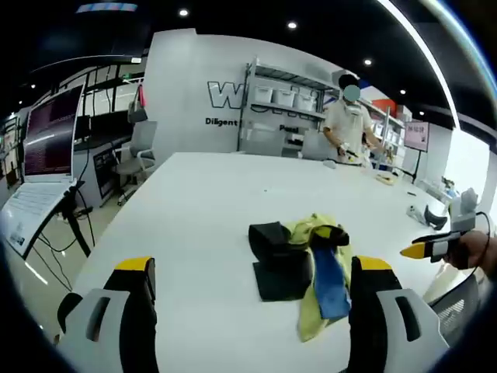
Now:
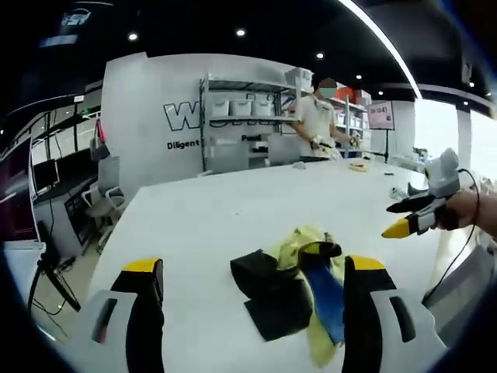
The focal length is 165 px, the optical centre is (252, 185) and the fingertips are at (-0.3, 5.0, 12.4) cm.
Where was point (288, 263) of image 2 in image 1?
[299, 239]
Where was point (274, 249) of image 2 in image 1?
[290, 225]
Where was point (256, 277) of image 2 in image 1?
[270, 243]
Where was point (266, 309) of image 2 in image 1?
[271, 273]
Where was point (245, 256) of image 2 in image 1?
[263, 224]
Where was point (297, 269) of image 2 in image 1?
[306, 245]
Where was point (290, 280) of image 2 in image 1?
[298, 251]
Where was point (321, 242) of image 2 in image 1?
[333, 227]
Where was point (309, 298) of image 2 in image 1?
[310, 269]
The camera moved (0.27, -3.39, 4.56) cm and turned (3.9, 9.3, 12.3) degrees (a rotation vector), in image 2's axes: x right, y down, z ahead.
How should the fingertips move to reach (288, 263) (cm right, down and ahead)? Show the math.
Match in image 1: (299, 239)
Lens distortion: too large to triangulate
Depth by eye ≈ 29.6 cm
Right of the camera ≈ 7.1 cm
Down from the camera ≈ 15.4 cm
Offset = (right, down, depth) - fingertips = (7.1, 15.4, 29.6) - (-0.3, 5.0, 12.4) = (7.4, 10.4, 17.2) cm
Between the fingers? no
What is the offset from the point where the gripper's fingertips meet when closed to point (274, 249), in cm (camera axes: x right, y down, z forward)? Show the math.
Match in image 1: (290, 225)
Lens distortion: too large to triangulate
Depth by eye ≈ 32.6 cm
Right of the camera ≈ 4.6 cm
Down from the camera ≈ 13.4 cm
Offset = (right, down, depth) - fingertips = (4.6, 13.4, 32.6) - (-0.3, 5.0, 12.4) = (4.9, 8.4, 20.2) cm
Between the fingers? no
